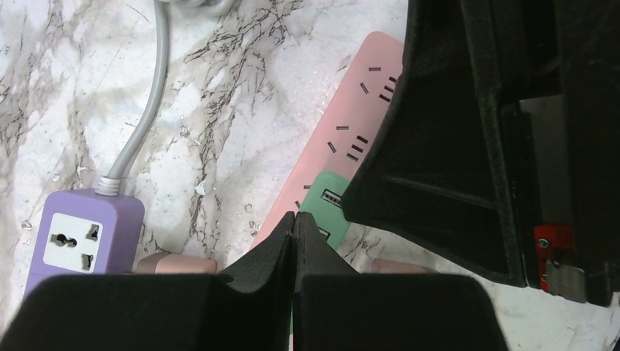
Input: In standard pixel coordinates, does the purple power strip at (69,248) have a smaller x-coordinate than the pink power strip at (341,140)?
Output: yes
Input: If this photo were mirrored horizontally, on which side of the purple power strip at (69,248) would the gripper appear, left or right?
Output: left
